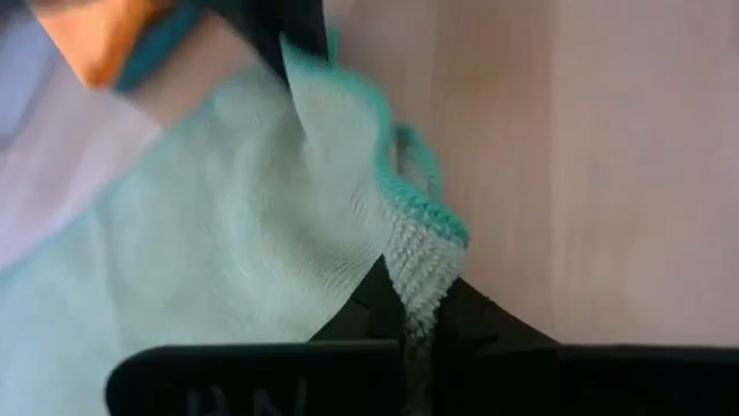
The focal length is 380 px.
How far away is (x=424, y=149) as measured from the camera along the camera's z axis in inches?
5.85

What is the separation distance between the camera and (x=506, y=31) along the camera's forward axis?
0.505ft

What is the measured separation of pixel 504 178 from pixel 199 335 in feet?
0.47

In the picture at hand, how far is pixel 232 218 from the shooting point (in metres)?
0.17

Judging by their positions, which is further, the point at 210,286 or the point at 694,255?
the point at 210,286

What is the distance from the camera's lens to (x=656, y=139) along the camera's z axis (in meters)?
0.12

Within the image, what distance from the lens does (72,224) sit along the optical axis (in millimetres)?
225

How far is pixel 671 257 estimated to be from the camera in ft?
0.35

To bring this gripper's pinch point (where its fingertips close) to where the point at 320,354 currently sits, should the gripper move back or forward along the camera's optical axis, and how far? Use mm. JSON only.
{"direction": "back", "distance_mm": 74}

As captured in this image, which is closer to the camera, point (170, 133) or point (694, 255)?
point (694, 255)

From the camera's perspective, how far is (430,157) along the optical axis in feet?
0.48

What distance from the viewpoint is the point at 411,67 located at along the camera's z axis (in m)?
0.17

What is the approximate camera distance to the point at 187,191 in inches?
7.68

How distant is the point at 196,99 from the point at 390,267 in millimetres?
186

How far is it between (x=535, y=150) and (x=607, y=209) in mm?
31

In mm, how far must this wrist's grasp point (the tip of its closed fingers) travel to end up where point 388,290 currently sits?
30

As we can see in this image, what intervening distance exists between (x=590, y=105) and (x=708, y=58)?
37 mm

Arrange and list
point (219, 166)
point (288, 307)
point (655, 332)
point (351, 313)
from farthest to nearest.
1. point (219, 166)
2. point (288, 307)
3. point (655, 332)
4. point (351, 313)

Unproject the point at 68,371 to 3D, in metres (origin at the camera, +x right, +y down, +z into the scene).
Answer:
(-0.152, 0.080, 0.185)

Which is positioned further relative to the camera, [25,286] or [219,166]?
[25,286]

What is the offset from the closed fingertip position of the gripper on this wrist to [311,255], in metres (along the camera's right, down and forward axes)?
(-0.035, -0.001, 0.040)

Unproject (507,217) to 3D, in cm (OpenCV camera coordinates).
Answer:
(4.6, 0.2, 12.9)

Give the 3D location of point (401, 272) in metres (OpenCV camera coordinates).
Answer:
(0.007, 0.014, 0.089)

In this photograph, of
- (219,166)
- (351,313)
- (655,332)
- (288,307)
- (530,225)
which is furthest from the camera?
(219,166)

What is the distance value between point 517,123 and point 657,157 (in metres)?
0.04

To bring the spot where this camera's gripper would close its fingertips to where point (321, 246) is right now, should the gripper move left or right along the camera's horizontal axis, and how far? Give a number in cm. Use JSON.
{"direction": "left", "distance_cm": 3.1}

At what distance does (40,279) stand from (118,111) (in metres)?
0.11
